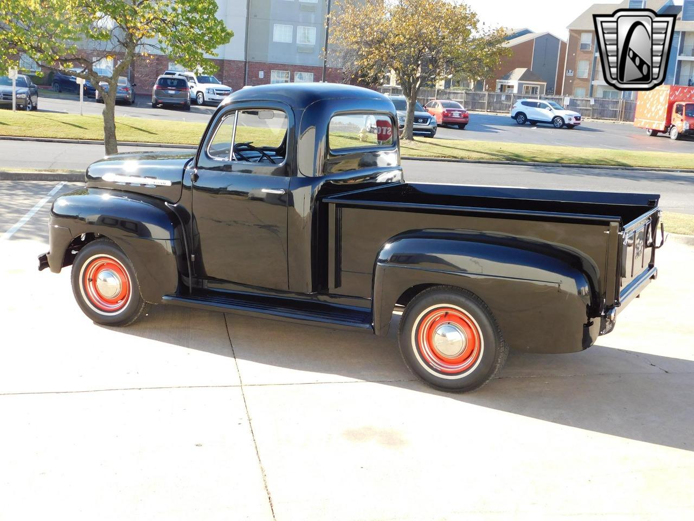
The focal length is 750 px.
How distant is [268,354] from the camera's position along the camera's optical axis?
5832 mm

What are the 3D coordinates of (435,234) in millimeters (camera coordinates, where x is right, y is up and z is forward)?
(596, 177, 5062)

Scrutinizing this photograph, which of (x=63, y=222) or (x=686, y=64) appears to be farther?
(x=686, y=64)

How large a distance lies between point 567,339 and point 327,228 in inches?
74.5

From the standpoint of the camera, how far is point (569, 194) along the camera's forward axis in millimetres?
6230

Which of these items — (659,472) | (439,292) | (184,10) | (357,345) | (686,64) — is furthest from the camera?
(686,64)

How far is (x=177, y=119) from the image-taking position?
30750 mm

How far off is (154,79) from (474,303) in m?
48.6

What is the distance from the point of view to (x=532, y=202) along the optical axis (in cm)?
625

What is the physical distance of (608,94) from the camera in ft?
226

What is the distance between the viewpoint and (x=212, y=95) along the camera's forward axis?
133 ft

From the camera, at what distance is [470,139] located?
31.7 m

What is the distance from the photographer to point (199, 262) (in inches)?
238

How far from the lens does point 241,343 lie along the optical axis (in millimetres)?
6066

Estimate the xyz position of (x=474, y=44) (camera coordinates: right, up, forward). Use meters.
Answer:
(4.01, 6.81, 23.70)

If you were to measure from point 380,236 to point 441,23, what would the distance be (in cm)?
1887

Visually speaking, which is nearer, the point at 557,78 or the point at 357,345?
the point at 357,345

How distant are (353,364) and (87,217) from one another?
2.51m

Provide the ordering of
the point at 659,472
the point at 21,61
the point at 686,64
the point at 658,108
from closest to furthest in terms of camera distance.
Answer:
the point at 659,472, the point at 658,108, the point at 21,61, the point at 686,64

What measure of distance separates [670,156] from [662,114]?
40.6ft

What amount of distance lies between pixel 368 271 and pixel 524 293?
1183 millimetres

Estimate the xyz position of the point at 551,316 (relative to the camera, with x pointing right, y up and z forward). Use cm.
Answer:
(128, -35, 472)

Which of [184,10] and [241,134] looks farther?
[184,10]
